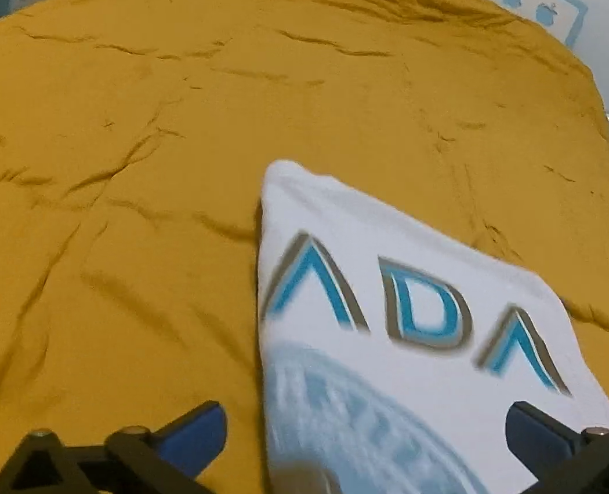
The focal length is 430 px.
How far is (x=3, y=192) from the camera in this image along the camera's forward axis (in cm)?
30.8

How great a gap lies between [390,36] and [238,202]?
36.18 inches

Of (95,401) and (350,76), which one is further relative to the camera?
(350,76)

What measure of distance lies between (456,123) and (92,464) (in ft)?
2.403

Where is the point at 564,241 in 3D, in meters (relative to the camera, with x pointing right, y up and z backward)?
(0.336, 0.015, -0.494)

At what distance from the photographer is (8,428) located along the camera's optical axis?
177mm

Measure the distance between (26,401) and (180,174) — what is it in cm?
24.4

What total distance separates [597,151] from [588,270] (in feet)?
2.299

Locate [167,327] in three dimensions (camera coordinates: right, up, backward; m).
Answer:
(-0.088, -0.049, -0.264)

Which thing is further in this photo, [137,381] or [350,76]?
[350,76]

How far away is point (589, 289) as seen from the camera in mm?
429

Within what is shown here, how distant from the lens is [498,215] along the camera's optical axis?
0.488 meters

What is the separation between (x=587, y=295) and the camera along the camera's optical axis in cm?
42.0

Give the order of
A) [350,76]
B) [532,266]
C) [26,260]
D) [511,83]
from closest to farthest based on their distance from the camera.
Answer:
[26,260], [532,266], [350,76], [511,83]

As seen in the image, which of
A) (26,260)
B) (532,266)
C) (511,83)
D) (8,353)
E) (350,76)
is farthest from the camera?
(511,83)

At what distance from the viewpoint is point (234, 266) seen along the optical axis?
0.318m

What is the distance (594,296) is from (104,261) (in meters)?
0.499

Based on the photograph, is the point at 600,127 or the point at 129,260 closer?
the point at 129,260

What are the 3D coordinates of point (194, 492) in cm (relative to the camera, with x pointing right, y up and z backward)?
(-2.2, -4.4, -6.9)

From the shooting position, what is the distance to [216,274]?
0.308 m

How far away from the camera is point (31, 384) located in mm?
205

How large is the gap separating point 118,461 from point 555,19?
1934mm

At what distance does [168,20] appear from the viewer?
71.2 cm
